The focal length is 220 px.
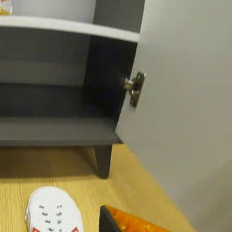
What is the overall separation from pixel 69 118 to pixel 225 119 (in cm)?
30.3

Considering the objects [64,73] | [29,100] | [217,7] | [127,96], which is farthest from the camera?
[64,73]

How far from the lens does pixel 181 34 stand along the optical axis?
0.28 meters

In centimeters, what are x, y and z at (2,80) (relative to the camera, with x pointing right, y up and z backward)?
(-30.9, 11.8, -55.5)

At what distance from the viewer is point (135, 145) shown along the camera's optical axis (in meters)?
0.37

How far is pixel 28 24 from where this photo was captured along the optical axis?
26.8 centimetres

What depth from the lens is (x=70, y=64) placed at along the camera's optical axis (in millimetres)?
621

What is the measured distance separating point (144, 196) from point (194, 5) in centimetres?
40.6

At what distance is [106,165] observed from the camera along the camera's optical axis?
0.46 meters

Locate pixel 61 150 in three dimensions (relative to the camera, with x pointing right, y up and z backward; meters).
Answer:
(-0.127, -0.095, -0.509)

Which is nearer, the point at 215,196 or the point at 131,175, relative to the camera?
the point at 215,196

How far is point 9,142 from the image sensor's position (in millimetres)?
319

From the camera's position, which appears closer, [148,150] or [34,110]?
[148,150]

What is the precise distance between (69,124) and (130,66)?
169 millimetres

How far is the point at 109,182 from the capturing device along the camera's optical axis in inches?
18.06

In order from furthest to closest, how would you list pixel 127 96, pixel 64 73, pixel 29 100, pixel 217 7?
pixel 64 73 > pixel 29 100 > pixel 127 96 > pixel 217 7

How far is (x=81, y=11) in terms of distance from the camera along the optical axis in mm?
541

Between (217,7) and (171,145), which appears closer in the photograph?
(217,7)

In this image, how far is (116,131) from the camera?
42.2cm

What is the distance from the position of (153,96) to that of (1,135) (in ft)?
0.82

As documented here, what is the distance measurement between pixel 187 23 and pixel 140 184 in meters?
0.38

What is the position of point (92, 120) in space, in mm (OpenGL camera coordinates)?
(-48, -10, -455)

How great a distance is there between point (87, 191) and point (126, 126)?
6.50 inches
